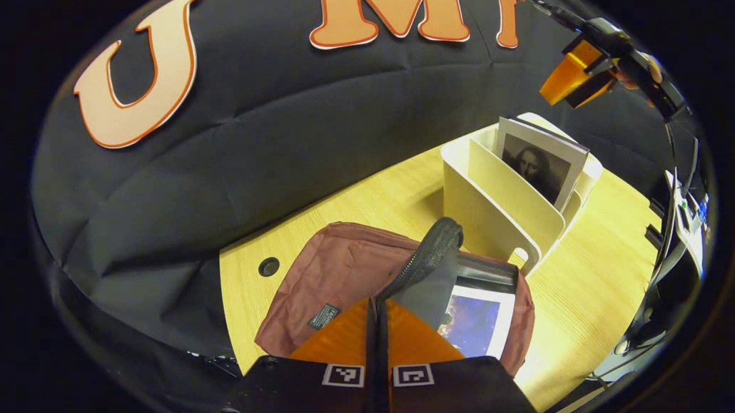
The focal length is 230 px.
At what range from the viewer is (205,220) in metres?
0.385

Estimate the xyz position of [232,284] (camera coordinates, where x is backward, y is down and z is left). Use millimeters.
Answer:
(-431, 201, 312)

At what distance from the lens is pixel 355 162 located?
1.663ft

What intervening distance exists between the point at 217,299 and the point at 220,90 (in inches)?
22.13

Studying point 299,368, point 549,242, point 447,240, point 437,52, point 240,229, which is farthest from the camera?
point 240,229

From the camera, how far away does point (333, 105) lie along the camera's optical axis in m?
0.369

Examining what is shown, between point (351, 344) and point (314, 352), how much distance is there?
0.058ft

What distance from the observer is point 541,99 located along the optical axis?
72.4 cm

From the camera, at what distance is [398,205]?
1.741ft

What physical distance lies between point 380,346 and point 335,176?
45.7 cm

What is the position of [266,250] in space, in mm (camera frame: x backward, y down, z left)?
(-492, 115, 238)

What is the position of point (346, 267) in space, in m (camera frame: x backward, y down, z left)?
(-0.332, 0.104, 0.032)

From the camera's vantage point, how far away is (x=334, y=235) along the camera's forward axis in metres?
0.353

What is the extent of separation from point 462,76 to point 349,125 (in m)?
0.337

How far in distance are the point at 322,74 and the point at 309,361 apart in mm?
401

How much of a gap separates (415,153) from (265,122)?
0.406 m

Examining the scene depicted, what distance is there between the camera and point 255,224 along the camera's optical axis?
1.588 ft

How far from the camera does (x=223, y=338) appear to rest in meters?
0.435

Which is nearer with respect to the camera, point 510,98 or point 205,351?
point 205,351

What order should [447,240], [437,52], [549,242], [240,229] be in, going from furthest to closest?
[240,229], [437,52], [549,242], [447,240]

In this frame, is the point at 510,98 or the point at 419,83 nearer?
the point at 419,83

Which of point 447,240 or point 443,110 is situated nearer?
point 447,240

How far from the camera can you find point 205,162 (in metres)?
0.312
